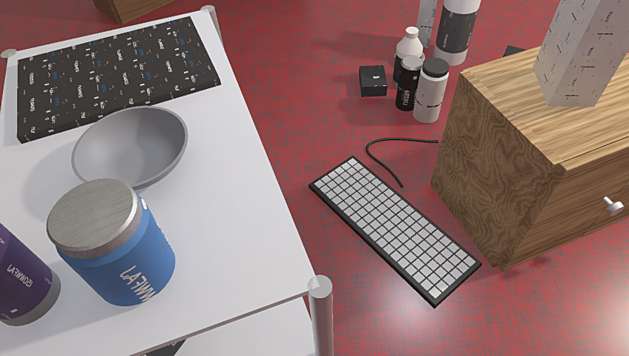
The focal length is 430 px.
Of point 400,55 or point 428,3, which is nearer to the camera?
point 400,55

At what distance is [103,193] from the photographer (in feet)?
1.055

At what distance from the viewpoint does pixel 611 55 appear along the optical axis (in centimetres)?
58.2

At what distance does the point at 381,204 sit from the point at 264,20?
2.603ft

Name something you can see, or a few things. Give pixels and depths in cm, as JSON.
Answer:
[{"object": "keyboard", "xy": [396, 231], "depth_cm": 85.3}, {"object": "jar", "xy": [112, 241], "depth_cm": 29.9}, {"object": "box", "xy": [372, 81], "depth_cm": 111.6}, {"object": "can", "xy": [408, 82], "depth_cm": 101.6}]

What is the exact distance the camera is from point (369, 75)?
113.2 centimetres

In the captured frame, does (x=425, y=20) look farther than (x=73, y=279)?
Yes

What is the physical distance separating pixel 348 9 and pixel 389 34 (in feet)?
0.615

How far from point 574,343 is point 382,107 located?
0.645m

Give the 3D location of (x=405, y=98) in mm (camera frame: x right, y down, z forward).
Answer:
(220, -193, 1053)

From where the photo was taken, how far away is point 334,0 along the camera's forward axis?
144.0 centimetres

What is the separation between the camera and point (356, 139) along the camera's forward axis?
3.399 ft

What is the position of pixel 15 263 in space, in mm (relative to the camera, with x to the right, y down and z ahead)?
(-223, 64, 324)

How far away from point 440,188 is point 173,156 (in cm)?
60.6

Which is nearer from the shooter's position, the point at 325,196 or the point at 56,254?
the point at 56,254

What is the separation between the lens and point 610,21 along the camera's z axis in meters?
0.545

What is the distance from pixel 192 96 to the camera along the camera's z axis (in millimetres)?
534

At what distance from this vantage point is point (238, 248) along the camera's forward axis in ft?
1.302
